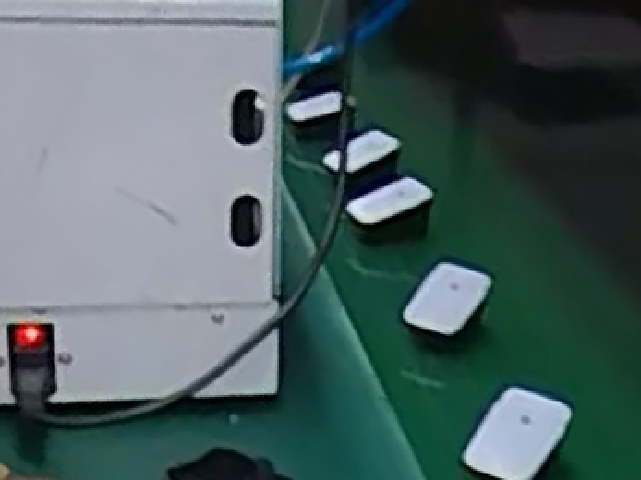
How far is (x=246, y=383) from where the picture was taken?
829 millimetres

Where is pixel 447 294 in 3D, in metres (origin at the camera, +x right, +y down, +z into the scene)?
(0.094, 0.040, 0.968)

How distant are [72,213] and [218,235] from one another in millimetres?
87

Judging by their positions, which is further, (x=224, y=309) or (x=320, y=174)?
(x=320, y=174)

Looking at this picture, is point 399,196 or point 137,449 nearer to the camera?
point 137,449

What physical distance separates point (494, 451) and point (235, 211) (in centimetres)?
20.9

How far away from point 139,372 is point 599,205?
1.076 meters

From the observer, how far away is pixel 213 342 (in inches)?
32.19

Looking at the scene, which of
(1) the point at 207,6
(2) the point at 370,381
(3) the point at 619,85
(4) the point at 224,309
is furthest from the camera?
(3) the point at 619,85

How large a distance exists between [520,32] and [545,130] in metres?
0.248

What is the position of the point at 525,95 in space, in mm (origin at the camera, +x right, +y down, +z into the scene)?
(277, -196, 1770)

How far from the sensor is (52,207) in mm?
784

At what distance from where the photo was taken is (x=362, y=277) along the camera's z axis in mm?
1104

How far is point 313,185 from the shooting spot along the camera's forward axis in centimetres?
131.6

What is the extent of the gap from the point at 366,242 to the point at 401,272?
0.137 ft

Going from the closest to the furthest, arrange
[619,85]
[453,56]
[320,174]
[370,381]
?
[370,381] < [320,174] < [619,85] < [453,56]

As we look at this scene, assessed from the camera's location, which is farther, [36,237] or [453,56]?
[453,56]

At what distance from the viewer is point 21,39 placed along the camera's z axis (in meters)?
0.735

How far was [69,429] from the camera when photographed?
2.644 ft

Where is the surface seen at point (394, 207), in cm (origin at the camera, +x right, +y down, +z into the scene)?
(6.4, -2.8, 114.0)

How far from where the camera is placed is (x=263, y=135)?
2.584 feet

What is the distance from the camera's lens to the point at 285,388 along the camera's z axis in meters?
0.859

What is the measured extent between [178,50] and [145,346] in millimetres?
188
